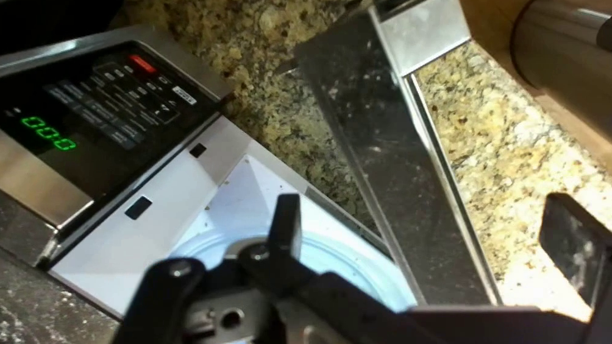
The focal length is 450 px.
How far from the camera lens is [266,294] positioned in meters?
0.103

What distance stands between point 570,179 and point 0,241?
486 millimetres

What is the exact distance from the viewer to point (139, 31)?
1.309 ft

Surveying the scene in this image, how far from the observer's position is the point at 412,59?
0.186 metres

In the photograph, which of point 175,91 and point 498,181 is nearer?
point 175,91

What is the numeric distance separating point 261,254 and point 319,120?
370mm

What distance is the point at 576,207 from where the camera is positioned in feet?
0.452

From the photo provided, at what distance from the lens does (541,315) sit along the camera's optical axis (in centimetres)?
9.3

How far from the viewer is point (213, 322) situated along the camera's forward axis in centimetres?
11.4

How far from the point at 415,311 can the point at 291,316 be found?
0.028m

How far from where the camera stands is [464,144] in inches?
18.09

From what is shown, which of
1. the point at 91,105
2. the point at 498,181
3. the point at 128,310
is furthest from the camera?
the point at 498,181

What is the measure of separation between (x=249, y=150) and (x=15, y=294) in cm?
24.7

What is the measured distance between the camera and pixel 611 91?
669 mm

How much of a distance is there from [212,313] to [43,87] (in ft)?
0.741

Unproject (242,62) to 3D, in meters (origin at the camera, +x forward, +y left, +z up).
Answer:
(0.461, 0.064, 0.112)

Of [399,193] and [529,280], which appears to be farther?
[529,280]

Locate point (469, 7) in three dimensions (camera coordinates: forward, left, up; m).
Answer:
(1.176, -0.441, 0.446)

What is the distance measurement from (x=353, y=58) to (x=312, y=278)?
9.0 centimetres

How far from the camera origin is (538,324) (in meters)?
0.090

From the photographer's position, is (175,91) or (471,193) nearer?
(175,91)

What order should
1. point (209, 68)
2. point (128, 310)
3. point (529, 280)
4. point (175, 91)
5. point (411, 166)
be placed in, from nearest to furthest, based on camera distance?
point (128, 310) → point (411, 166) → point (175, 91) → point (209, 68) → point (529, 280)

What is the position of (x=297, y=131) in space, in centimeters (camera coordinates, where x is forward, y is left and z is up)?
(48.3, 0.9, 4.3)
